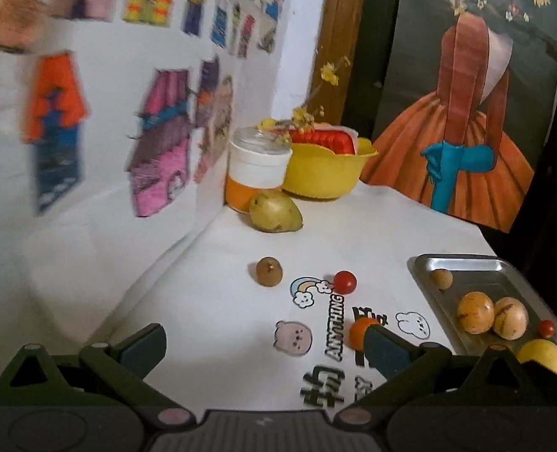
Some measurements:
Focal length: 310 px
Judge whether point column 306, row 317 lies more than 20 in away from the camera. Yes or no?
no
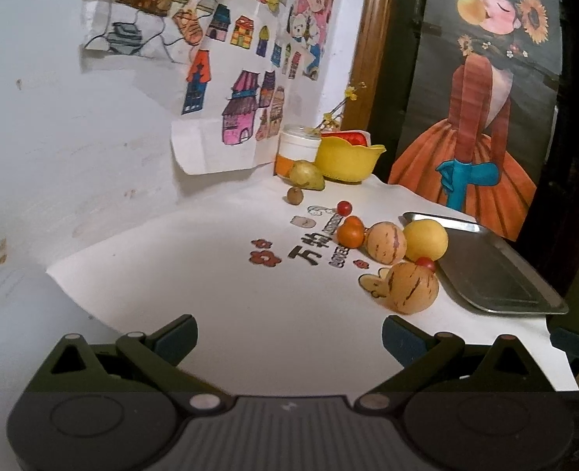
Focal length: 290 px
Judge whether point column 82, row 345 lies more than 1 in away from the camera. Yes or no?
yes
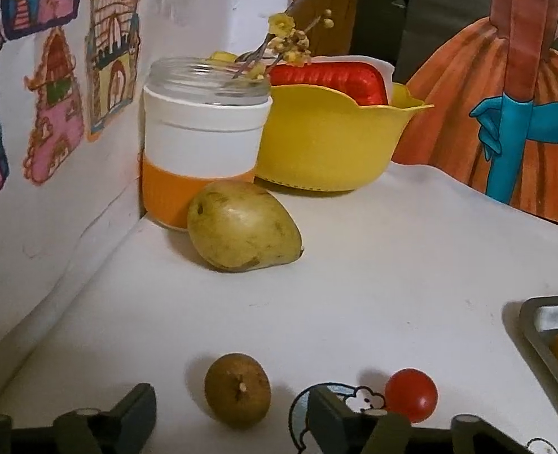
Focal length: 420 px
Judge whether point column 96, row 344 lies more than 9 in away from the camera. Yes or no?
no
